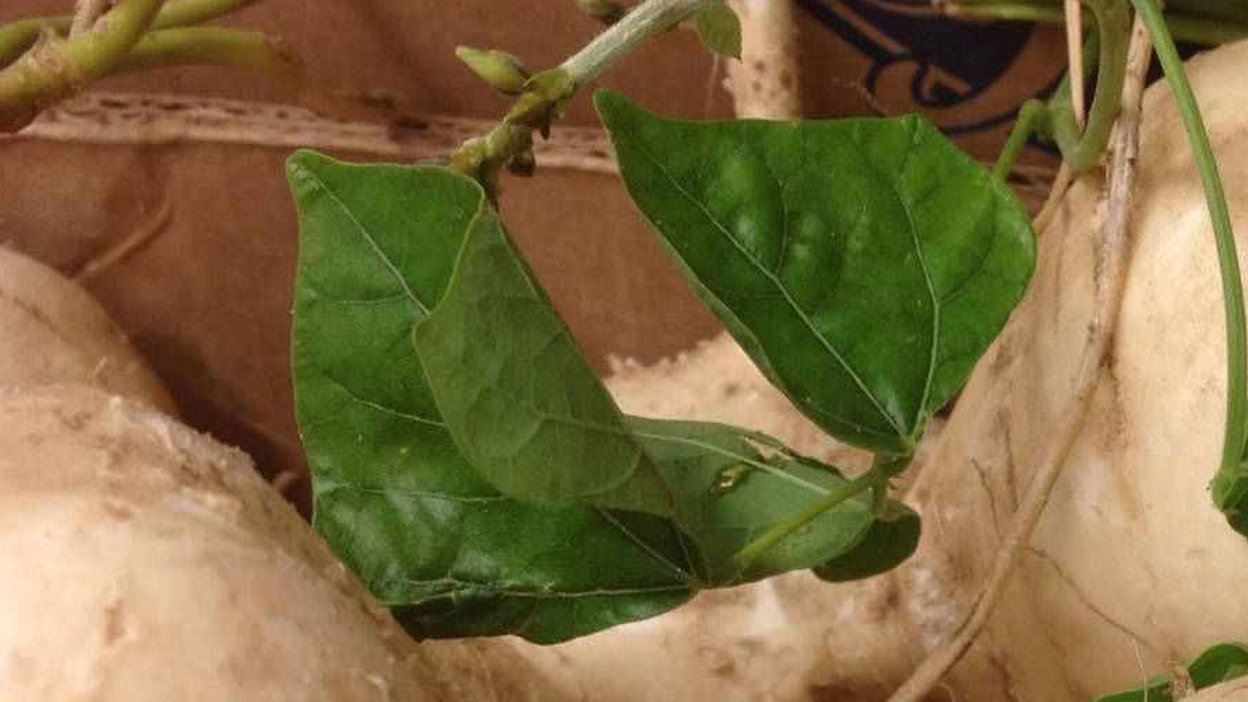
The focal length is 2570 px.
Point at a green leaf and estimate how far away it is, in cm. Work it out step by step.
Location: (413, 448)
Opposite edges: (291, 158), (553, 641)
Apparent size = √((553 - 291)² + (641 - 158)²) = 549 px
Physical size ≈ 6.1 cm
Depth = focal length · physical size / apparent size = 2570 · 6.1 / 549 = 28.6 cm
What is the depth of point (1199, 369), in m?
0.315
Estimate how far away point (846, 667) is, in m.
0.380
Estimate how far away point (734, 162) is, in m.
0.291
